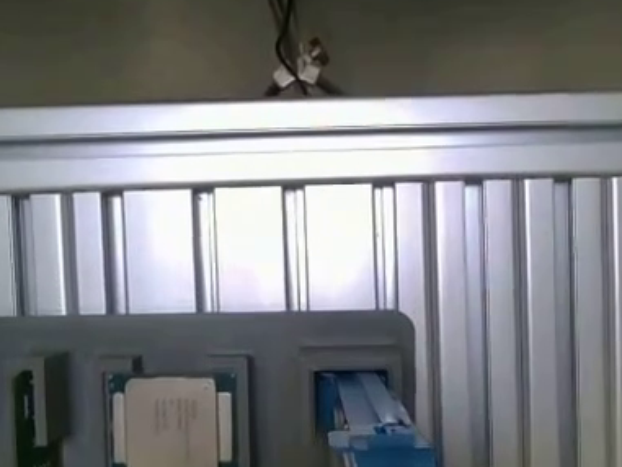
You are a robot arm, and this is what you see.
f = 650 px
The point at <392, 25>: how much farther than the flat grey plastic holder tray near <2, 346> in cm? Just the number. 83.2
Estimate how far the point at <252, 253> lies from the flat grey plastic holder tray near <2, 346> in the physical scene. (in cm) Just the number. 11.2
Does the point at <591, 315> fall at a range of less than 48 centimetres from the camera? Yes.
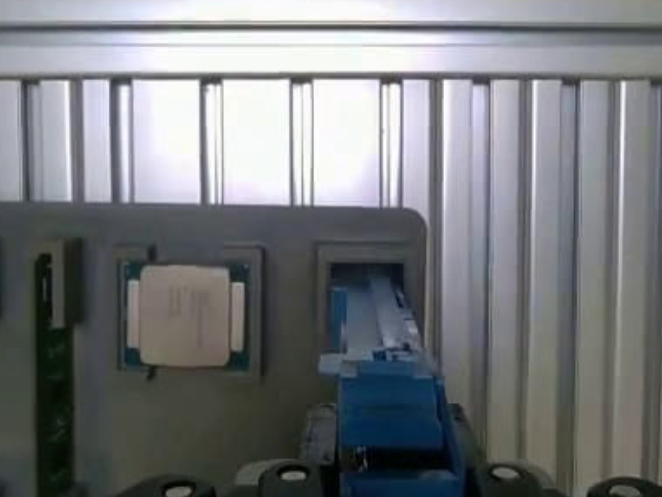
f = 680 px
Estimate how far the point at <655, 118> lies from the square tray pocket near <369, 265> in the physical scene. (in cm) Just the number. 15.0
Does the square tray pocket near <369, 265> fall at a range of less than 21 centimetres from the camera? No.
